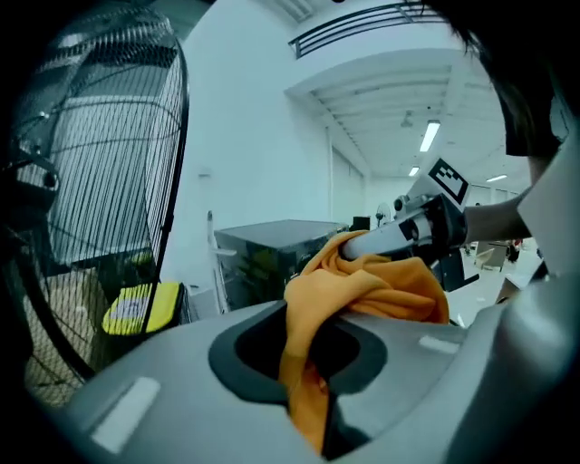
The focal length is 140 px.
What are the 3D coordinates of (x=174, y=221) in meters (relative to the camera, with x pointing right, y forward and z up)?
(-0.717, 0.681, 0.079)

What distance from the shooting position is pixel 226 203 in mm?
940

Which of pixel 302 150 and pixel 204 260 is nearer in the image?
pixel 204 260

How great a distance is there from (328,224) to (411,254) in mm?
641

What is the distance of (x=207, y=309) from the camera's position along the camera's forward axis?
692 mm

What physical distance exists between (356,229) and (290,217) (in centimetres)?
210.6

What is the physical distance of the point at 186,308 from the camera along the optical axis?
0.654 metres

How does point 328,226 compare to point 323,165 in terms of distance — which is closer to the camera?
point 328,226

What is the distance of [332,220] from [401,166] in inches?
164.18

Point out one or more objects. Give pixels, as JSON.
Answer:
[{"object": "garment", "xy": [362, 285]}]

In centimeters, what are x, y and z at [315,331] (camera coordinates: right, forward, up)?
(1.5, 7.8, -6.3)

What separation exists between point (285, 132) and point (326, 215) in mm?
1393

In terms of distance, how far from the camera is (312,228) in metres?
0.636

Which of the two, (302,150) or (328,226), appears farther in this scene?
(302,150)

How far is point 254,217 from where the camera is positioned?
1.148 meters

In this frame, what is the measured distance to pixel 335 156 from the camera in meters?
2.655

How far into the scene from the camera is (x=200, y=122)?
0.674 metres

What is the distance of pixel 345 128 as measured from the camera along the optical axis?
222.0cm
